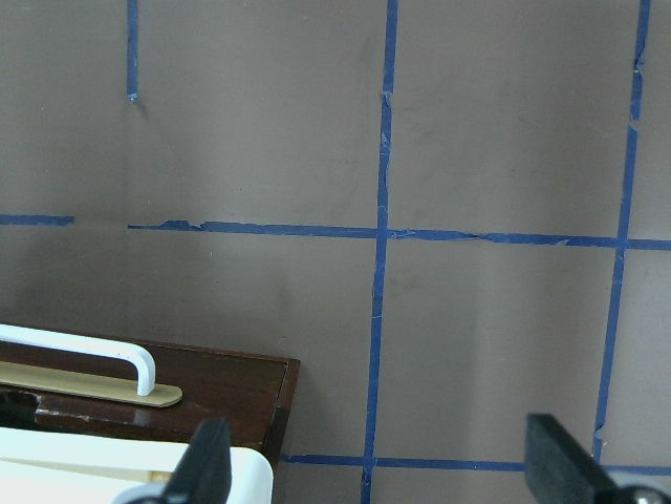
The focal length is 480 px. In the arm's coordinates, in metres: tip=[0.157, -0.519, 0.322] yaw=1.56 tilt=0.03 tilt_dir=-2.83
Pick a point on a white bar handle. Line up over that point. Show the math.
White bar handle: at (99, 347)
Spot straight below the gripper: (353, 288)
Error right in the image ≈ -0.179 m
Error up in the image ≈ -0.015 m
Image right, in the arm's axes = (cos(yaw), sin(yaw)) = (cos(1.56), sin(1.56)) = (0.011, 1.000)
Image up, in the arm's axes = (-sin(yaw), cos(yaw)) = (-1.000, 0.011)
Move = error right · image right + error up · image up = -0.179 · (0.011, 1.000) + (-0.015) · (-1.000, 0.011) = (0.013, -0.179) m
New position = tip + move = (0.157, -0.519) + (0.013, -0.179) = (0.170, -0.698) m
Length of the move = √(0.013² + (-0.179)²) = 0.179 m
Lined up already (within 0.02 m)? 0.179 ≥ 0.02, so no
